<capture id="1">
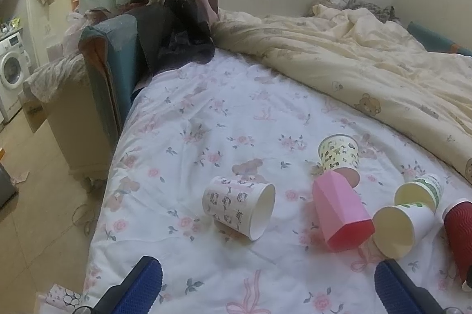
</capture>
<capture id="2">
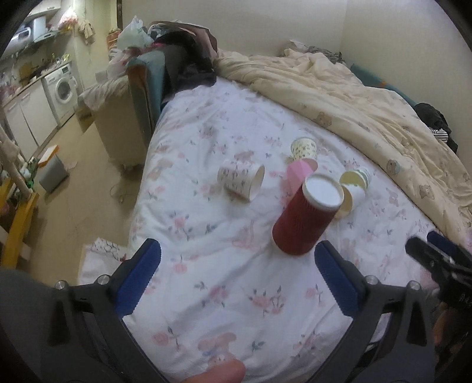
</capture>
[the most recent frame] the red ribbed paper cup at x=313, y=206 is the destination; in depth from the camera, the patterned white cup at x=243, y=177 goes closer
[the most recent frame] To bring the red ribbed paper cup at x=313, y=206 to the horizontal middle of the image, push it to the left.
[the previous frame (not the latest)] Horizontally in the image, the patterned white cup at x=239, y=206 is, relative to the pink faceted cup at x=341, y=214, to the left.
